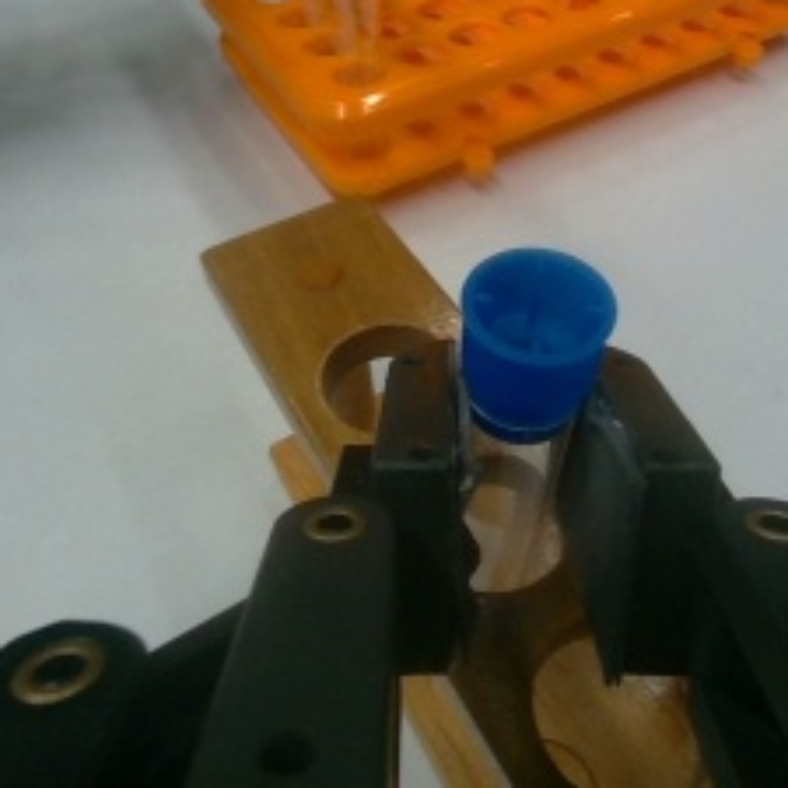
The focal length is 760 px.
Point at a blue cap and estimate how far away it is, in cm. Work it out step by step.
Location: (537, 337)
Edges: (539, 250), (539, 443)
Span in pixels = 443 − 250 = 193 px
Actual span ≈ 2.0 cm
Distance from the camera = focal length × actual span / span in pixels = 760 × 2.0 / 193 = 7.9 cm
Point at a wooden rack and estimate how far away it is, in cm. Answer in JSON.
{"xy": [309, 292], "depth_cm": 13.7}
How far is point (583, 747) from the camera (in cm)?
8.0
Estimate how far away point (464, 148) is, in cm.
27.4
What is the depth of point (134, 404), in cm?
22.9
